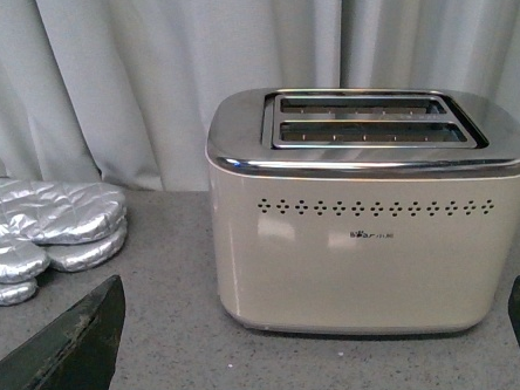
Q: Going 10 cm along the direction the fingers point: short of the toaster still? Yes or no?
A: yes
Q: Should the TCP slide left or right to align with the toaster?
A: right
